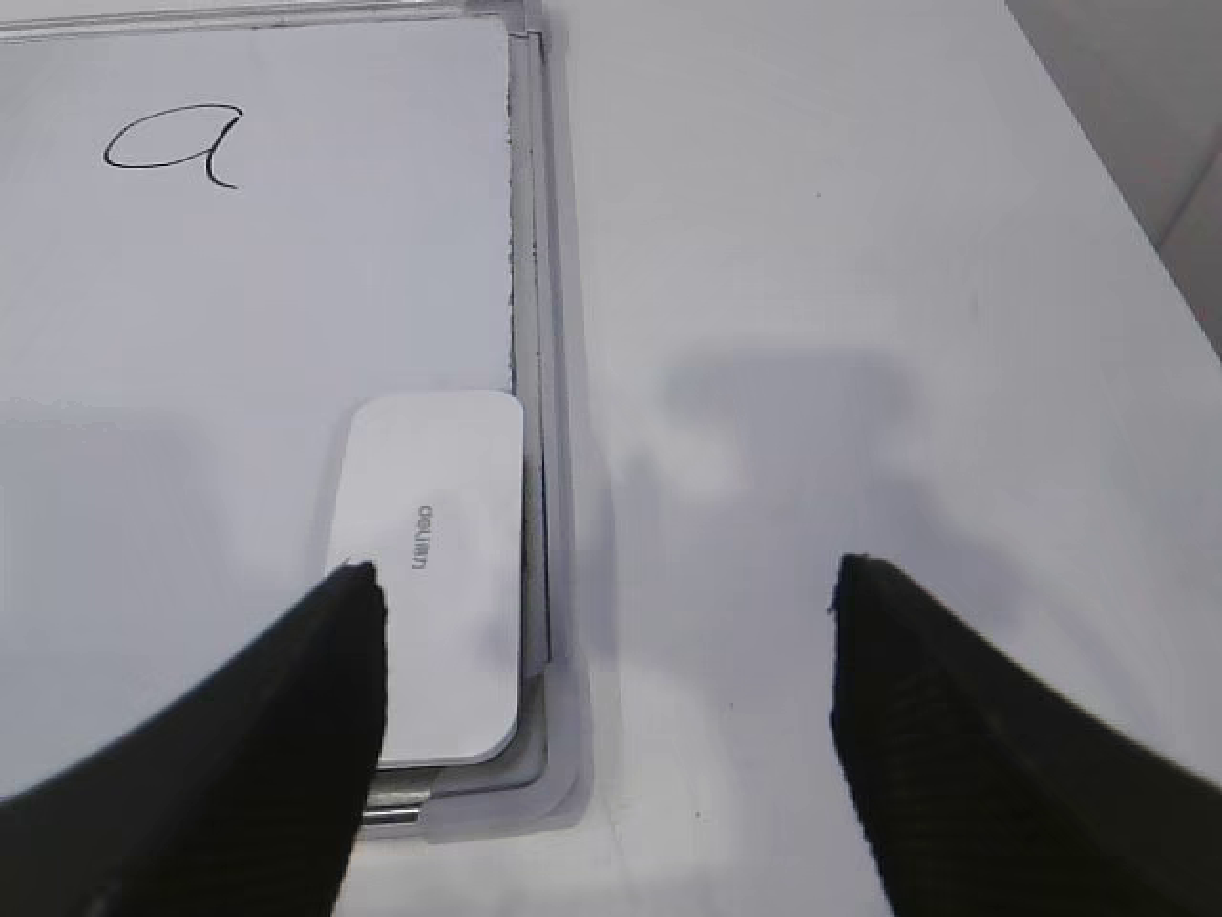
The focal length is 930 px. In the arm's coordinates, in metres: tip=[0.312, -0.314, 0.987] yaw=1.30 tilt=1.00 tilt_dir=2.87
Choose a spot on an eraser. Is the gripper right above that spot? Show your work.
Eraser: pixel (436, 564)
Spot straight below the gripper: (596, 861)
Error right in the picture ≈ -0.049 m
Error up in the picture ≈ 0.080 m
Picture right, in the arm's axes = (cos(yaw), sin(yaw)) = (cos(1.30), sin(1.30)) = (0.267, 0.964)
Picture up, in the arm's axes = (-sin(yaw), cos(yaw)) = (-0.964, 0.267)
Move = error right × picture right + error up × picture up = -0.049 × (0.267, 0.964) + 0.080 × (-0.964, 0.267) = (-0.090, -0.026) m
New position = tip + move = (0.312, -0.314) + (-0.090, -0.026) = (0.222, -0.340) m
Length of the move = √((-0.090)² + (-0.026)²) = 0.094 m
Lined up (within 0.02 m)? 0.094 ≥ 0.02, so no
